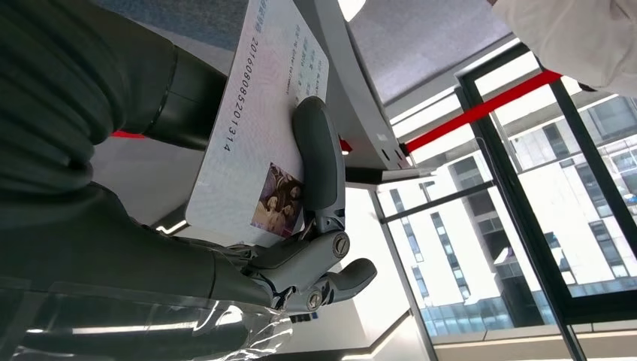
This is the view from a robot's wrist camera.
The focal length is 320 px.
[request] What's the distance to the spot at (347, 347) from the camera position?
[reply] 3.004 metres
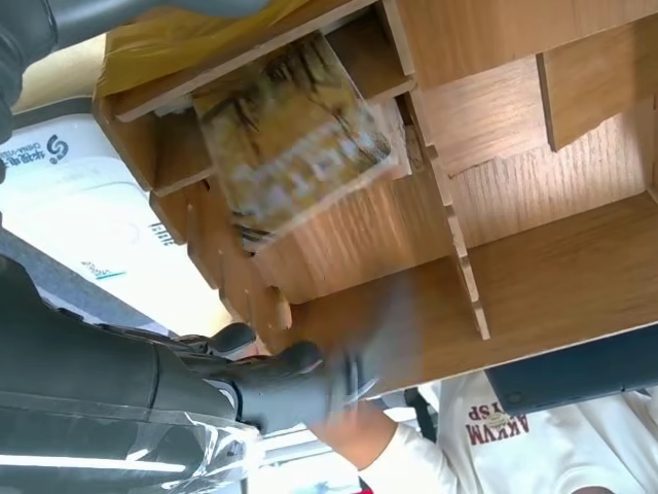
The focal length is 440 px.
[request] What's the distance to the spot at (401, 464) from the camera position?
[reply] 0.685 metres
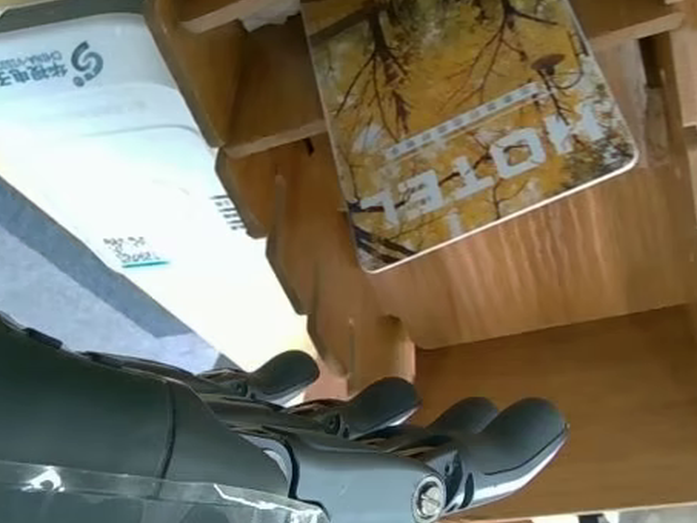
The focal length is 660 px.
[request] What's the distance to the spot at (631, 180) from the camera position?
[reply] 0.193 metres
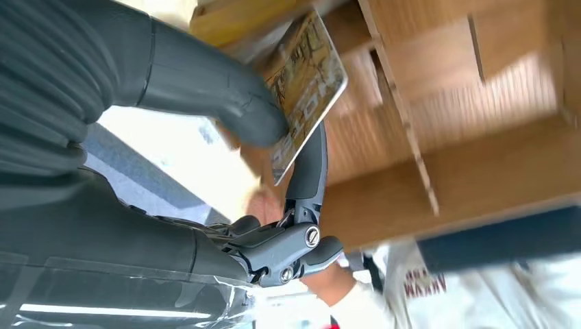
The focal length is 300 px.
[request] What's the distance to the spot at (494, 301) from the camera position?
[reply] 0.641 metres
